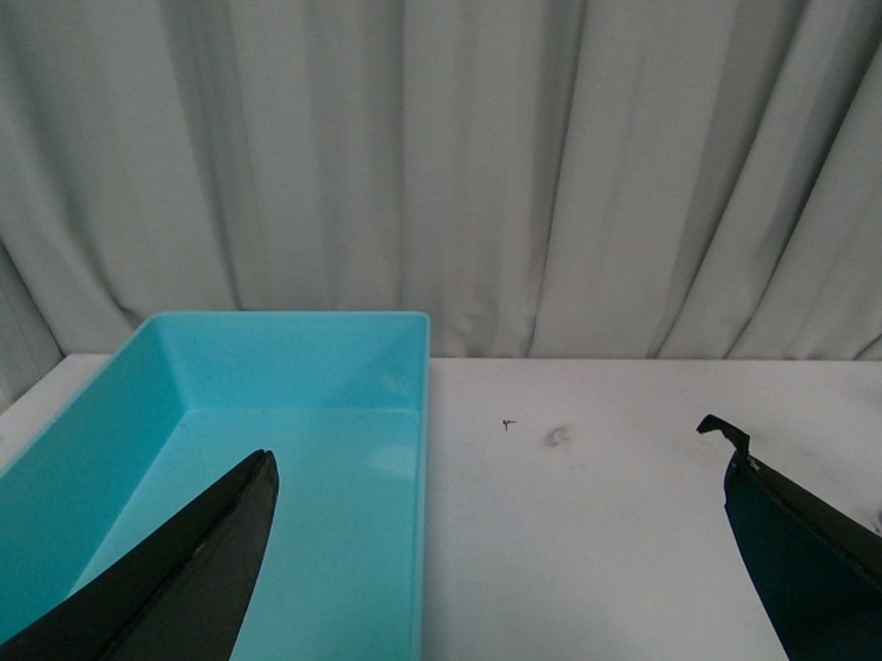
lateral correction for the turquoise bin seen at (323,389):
Left
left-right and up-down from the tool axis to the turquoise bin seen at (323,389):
Left: 117 millimeters and down: 228 millimeters
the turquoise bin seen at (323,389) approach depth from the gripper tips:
344 millimeters
